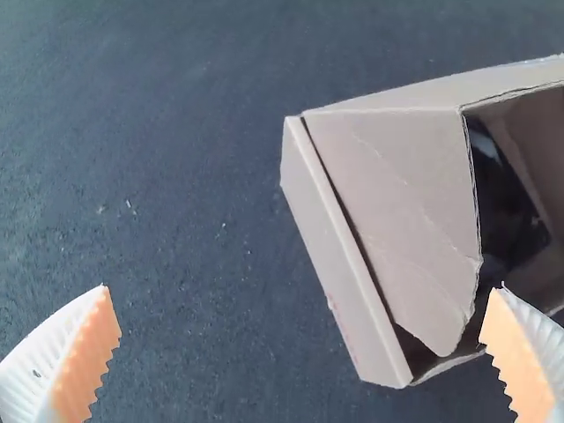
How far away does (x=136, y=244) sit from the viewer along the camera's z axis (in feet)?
0.897

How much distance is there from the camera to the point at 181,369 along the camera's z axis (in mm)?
255

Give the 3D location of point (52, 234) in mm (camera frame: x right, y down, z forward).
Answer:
(-159, 9, 270)

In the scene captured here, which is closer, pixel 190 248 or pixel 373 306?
pixel 373 306

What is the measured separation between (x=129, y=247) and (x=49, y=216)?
0.062 metres

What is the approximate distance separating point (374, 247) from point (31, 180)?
0.232m

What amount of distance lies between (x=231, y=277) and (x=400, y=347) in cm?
11.8

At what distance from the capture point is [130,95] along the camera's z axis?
30.3cm

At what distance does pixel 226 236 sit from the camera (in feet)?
0.917

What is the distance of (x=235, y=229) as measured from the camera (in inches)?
11.08

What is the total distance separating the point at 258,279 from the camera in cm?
27.4

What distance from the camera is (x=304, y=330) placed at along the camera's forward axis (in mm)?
267

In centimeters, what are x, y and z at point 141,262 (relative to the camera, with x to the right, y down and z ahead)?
(-9.5, 2.4, 27.1)

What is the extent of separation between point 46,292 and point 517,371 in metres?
0.263

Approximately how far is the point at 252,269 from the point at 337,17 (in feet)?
0.648

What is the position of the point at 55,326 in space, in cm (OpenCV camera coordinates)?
(-6.2, 2.7, 10.4)

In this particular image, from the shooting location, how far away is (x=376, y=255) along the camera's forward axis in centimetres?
19.6

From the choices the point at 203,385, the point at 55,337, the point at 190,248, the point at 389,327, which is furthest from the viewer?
the point at 190,248

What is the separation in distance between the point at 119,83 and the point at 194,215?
0.378ft

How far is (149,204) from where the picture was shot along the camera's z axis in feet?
0.923

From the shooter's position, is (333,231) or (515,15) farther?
(515,15)

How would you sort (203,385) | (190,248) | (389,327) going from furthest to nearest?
(190,248), (203,385), (389,327)

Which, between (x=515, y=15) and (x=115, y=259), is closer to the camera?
(x=115, y=259)
